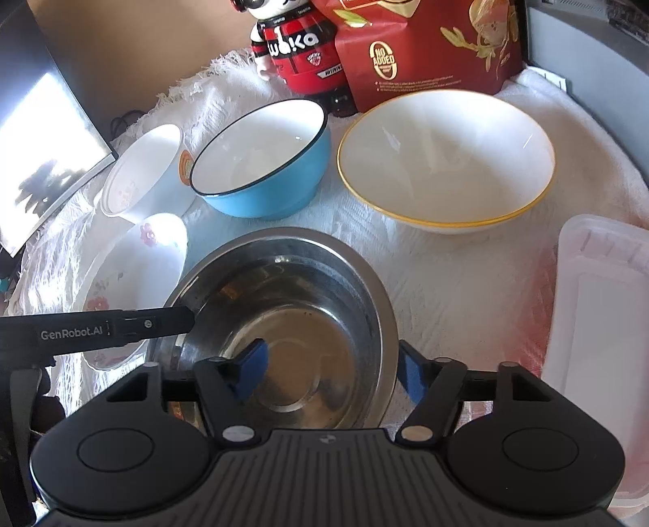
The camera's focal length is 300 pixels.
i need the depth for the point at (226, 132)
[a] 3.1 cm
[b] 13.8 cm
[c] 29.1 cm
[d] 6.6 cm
c
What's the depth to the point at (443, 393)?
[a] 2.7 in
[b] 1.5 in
a
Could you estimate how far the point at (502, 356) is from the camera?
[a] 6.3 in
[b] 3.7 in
a
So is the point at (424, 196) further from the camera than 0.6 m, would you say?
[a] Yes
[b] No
b
